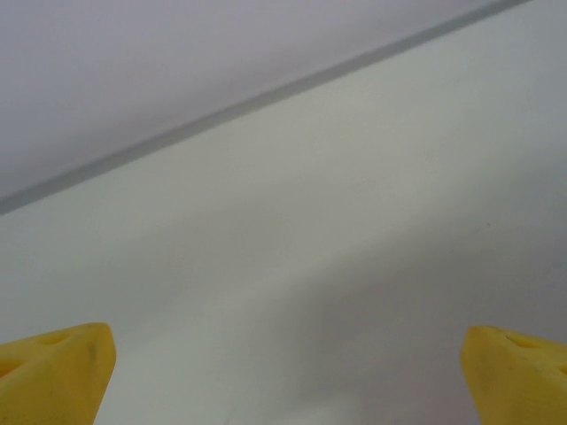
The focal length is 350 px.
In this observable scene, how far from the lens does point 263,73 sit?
46.6 centimetres

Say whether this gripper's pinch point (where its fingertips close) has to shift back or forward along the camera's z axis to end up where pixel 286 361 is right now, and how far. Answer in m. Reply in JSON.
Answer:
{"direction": "forward", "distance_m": 0.206}

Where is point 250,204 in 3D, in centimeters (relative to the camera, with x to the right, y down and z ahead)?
(-3.4, -0.9, 38.6)

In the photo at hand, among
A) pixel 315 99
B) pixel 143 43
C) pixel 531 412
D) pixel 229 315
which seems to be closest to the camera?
pixel 531 412

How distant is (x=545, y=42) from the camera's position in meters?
0.474

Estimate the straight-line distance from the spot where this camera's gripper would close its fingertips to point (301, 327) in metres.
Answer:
0.230

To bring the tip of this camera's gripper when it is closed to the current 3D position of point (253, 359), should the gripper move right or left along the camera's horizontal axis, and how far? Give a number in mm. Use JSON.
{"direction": "left", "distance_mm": 25}

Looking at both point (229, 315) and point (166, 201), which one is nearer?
point (229, 315)

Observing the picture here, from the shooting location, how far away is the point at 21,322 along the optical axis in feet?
1.115

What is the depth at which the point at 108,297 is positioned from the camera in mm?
344

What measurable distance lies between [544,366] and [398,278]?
26.9cm

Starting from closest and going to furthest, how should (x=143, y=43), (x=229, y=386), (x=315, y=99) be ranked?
(x=229, y=386) < (x=143, y=43) < (x=315, y=99)

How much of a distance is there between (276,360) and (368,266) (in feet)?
0.401

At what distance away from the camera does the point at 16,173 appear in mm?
410

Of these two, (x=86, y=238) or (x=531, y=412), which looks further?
(x=86, y=238)

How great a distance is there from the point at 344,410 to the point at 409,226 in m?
0.183

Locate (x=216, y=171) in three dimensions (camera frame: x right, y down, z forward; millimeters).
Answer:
(-76, -49, 414)

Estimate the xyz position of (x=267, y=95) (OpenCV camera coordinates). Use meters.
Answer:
(-0.018, -0.163, 0.483)

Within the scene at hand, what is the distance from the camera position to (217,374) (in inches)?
11.74

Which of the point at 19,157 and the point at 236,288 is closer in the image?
the point at 236,288

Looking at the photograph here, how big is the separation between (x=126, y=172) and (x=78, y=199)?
0.208 feet

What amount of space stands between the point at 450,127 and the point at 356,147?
0.383 feet

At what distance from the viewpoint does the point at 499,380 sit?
0.253 ft

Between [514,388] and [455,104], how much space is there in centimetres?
43.5

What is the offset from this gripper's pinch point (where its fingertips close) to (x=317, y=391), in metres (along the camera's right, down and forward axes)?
(0.029, 0.113, 0.191)

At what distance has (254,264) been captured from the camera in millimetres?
348

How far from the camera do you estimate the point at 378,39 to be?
50.5 centimetres
